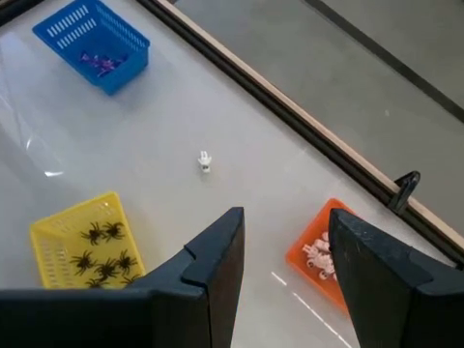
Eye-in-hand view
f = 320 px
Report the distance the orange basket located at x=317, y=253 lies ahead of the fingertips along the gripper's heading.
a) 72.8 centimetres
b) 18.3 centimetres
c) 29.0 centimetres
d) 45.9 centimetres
c
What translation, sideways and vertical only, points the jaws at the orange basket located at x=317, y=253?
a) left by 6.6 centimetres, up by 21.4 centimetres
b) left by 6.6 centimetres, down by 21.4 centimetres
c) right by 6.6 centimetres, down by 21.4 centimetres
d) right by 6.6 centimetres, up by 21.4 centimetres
c
